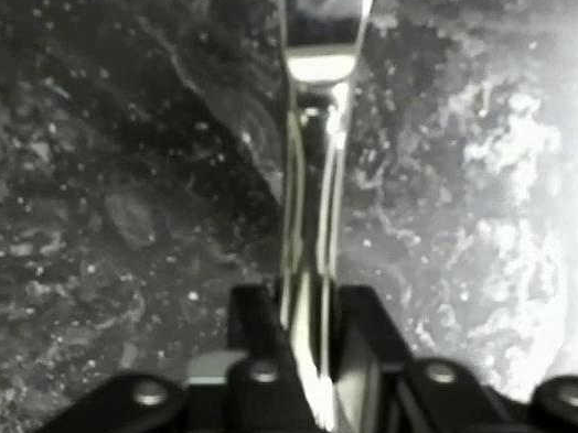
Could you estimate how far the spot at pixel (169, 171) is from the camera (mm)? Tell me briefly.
About 187 mm from the camera.
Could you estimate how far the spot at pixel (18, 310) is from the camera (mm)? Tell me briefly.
About 195 mm from the camera.
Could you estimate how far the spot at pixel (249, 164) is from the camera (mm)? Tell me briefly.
About 188 mm from the camera.
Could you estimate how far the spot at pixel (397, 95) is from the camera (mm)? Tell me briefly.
About 186 mm from the camera.
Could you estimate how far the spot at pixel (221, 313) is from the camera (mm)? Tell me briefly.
About 200 mm from the camera.
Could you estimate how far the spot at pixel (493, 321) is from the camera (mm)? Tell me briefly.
About 208 mm from the camera.
